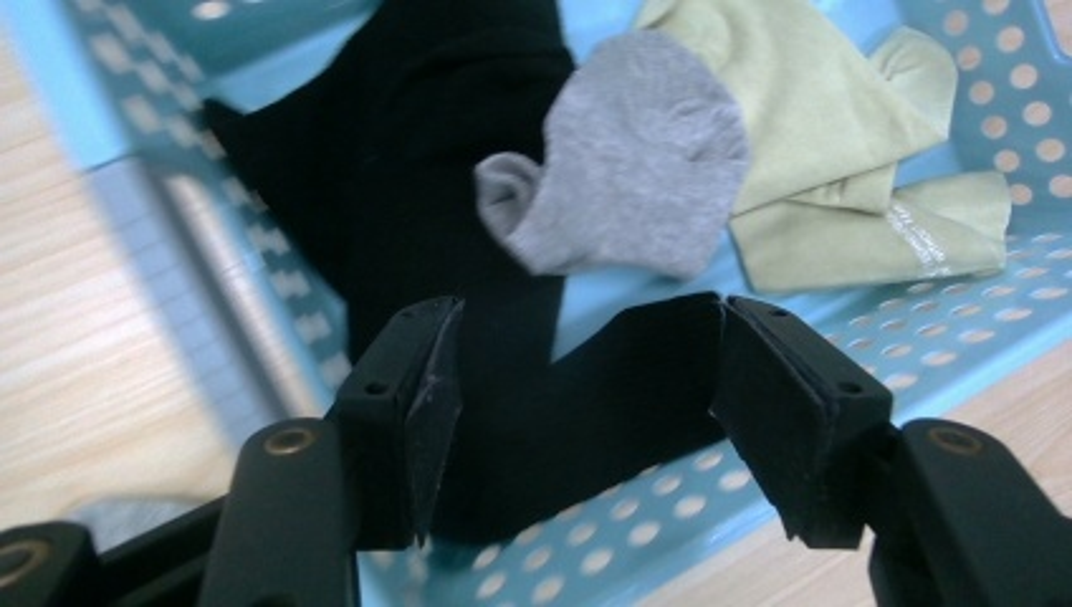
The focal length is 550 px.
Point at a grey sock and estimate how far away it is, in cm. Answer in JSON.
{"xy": [628, 198], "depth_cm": 18.6}
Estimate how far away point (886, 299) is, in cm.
22.1
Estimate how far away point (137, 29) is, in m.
0.15
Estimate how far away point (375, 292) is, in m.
0.18
